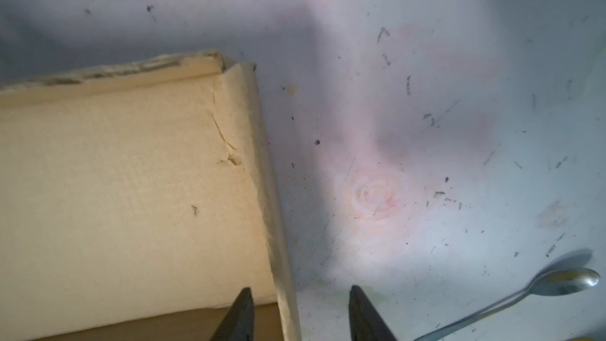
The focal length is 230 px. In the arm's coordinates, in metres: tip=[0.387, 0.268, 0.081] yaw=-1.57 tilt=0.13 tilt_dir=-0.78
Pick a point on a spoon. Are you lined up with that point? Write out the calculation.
Spoon: pixel (569, 280)
Going straight down, the gripper lands at: (286, 210)
Offset right in the image ≈ 0.240 m
Offset up in the image ≈ -0.071 m
Image right, in the arm's axes = (cos(yaw), sin(yaw)) = (cos(-1.57), sin(-1.57)) = (0.001, -1.000)
Image up, in the arm's axes = (-sin(yaw), cos(yaw)) = (1.000, 0.001)
Move = offset right · image right + offset up · image up = 0.240 · (0.001, -1.000) + (-0.071) · (1.000, 0.001) = (-0.071, -0.240) m
New position = tip + move = (0.387, 0.268) + (-0.071, -0.240) = (0.316, 0.028) m
Length of the move = √((-0.071)² + (-0.240)²) = 0.250 m
Lined up (within 0.02 m)? 0.250 ≥ 0.02, so no
